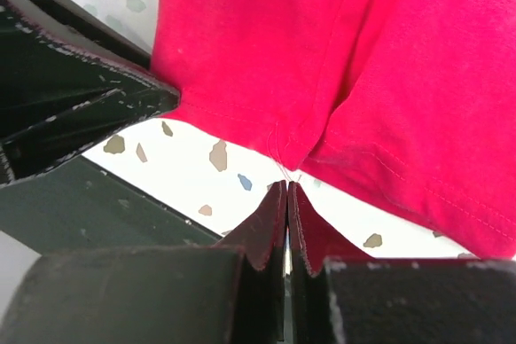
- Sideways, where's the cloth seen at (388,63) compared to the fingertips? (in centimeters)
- right: 4.1 cm
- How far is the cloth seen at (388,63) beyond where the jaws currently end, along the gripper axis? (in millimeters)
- 35 mm
